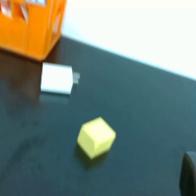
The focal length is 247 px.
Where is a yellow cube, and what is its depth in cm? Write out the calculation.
Pixel: (96, 136)
Edges: (81, 148), (109, 126)
Size in pixels = √((109 - 81)² + (148 - 126)²) = 36 px
Real size ≈ 5.4 cm
Depth = focal length · real size / size in pixels = 247 · 5.4 / 36 = 37.1 cm
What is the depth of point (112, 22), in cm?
58.2
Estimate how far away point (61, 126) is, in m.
0.39
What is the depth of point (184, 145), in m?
0.45
